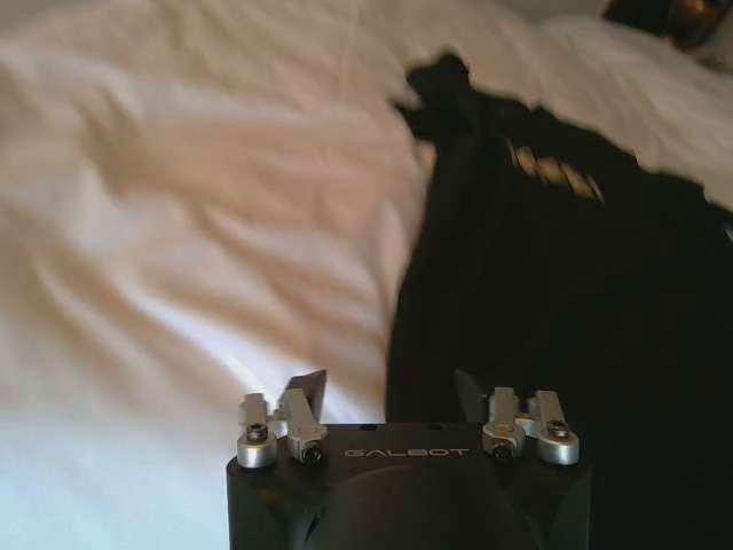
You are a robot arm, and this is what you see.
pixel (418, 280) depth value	32.6 centimetres.
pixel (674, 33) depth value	222.9 centimetres.
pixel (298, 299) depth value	29.0 centimetres.
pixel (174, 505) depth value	21.4 centimetres.
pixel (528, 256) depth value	38.4 centimetres.
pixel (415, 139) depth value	47.7 centimetres.
